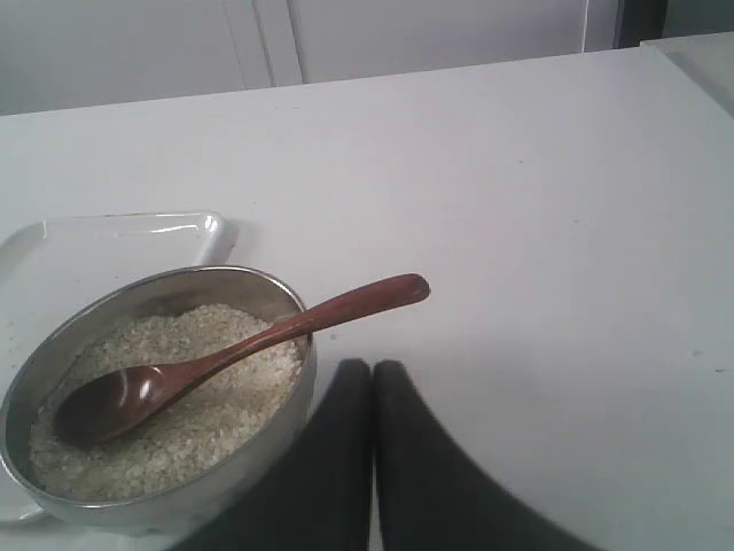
At what distance from the camera does the bowl seen at x=171, y=277 appear, in cm? 32.0 centimetres
The spoon seen at x=264, y=340 and point x=84, y=323: distance, in cm? 11.0 centimetres
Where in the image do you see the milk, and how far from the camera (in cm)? can't see any milk
Give me the range from the camera to the tray. [cm] 48.4 centimetres
